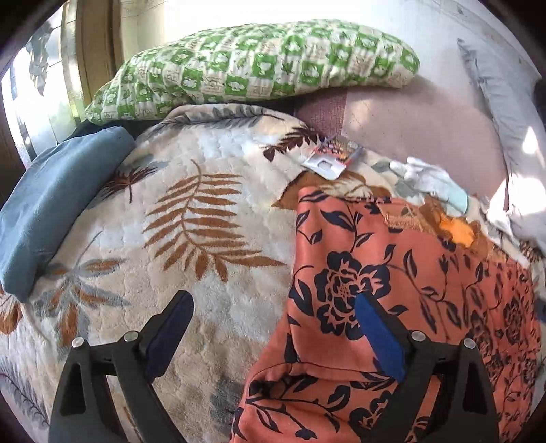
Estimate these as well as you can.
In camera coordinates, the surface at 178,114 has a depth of 321 mm.
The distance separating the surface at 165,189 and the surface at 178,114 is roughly 196 mm.
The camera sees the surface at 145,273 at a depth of 166 mm.
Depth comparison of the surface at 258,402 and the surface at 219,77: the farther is the surface at 219,77.
